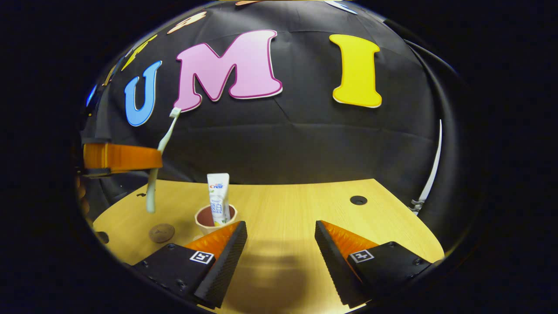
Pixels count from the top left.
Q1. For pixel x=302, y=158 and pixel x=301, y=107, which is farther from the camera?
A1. Pixel x=302, y=158.

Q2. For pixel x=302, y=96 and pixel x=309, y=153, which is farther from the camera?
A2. Pixel x=309, y=153.

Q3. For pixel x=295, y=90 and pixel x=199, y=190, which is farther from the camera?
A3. Pixel x=199, y=190.

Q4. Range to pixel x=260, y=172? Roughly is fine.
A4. About 19 inches.

